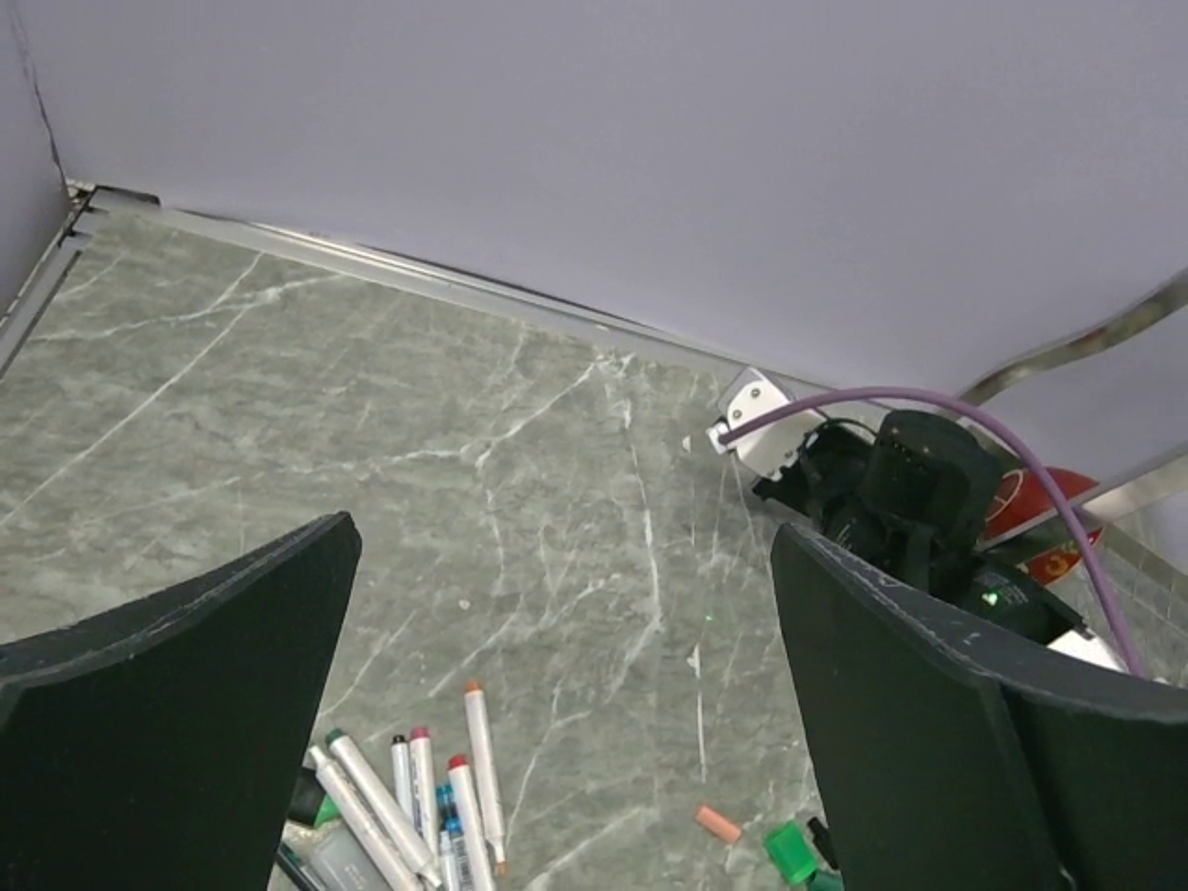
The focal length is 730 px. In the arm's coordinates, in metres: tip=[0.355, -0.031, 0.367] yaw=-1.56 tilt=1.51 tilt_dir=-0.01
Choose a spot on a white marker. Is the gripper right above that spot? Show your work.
White marker: at (357, 817)
Where the gripper would land: (371, 809)
Offset right in the picture ≈ -0.006 m
Offset up in the picture ≈ -0.005 m
Picture right, in the arm's axes = (cos(yaw), sin(yaw)) = (cos(-1.56), sin(-1.56)) = (0.011, -1.000)
Picture up, in the arm's axes = (-sin(yaw), cos(yaw)) = (1.000, 0.011)
Move = offset right * picture right + offset up * picture up = -0.006 * (0.011, -1.000) + (-0.005) * (1.000, 0.011) = (-0.005, 0.006) m
New position = tip + move = (0.355, -0.031) + (-0.005, 0.006) = (0.350, -0.025) m
Length of the move = sqrt((-0.005)^2 + 0.006^2) = 0.008 m
Lined up (within 0.02 m)? 0.008 < 0.02, so yes
